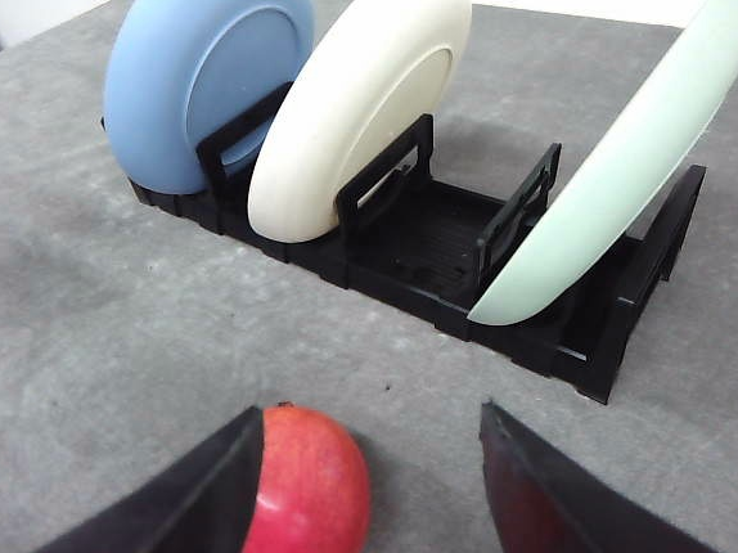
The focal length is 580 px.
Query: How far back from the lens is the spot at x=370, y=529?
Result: about 28.0 centimetres
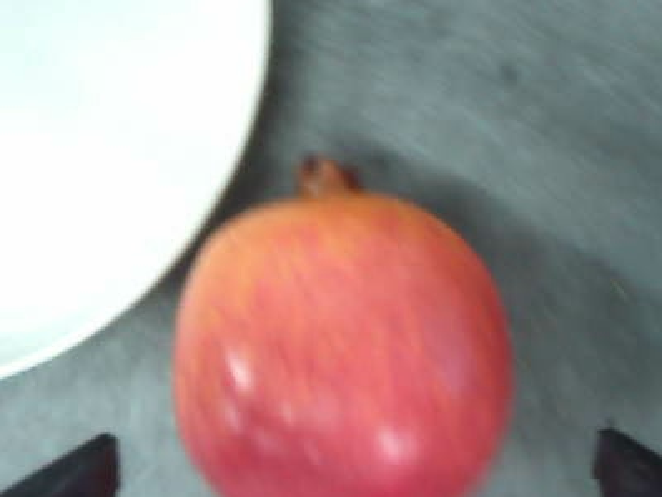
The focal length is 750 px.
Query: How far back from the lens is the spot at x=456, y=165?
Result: about 21.5 centimetres
